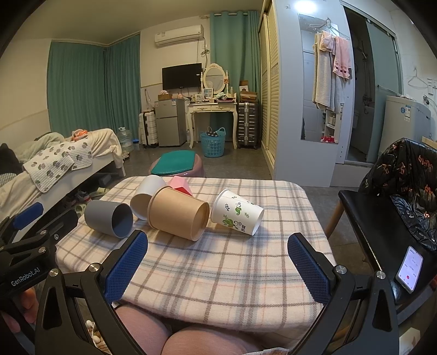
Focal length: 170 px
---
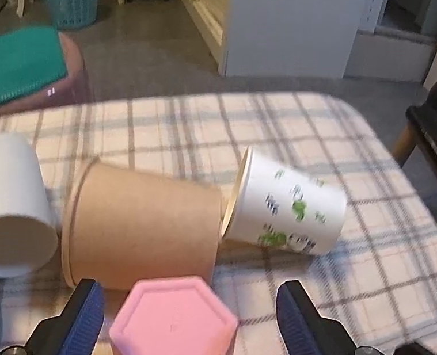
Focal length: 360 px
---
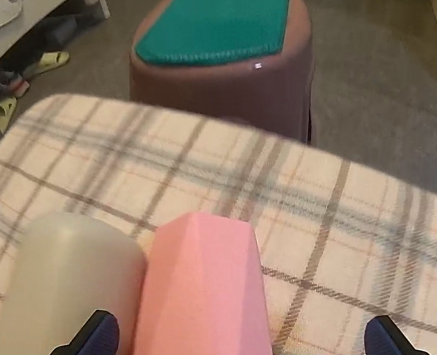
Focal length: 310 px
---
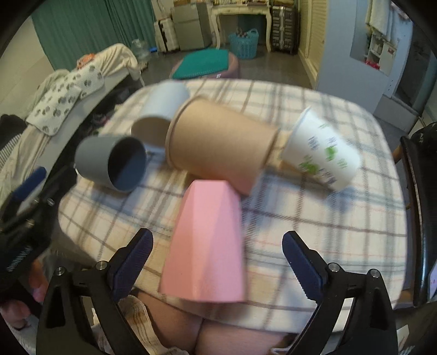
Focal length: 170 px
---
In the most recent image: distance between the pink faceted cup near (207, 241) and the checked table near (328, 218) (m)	0.14
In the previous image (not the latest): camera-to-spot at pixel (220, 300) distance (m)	0.11
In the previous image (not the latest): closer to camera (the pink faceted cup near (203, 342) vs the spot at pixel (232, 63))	pink faceted cup near (203, 342)
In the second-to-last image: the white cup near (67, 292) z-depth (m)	0.11
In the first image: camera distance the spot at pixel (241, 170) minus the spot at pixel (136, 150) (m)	-0.98
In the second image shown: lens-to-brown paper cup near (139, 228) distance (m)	0.19
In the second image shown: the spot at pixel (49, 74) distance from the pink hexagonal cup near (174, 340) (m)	0.53
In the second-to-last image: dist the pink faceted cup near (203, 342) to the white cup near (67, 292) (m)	0.06
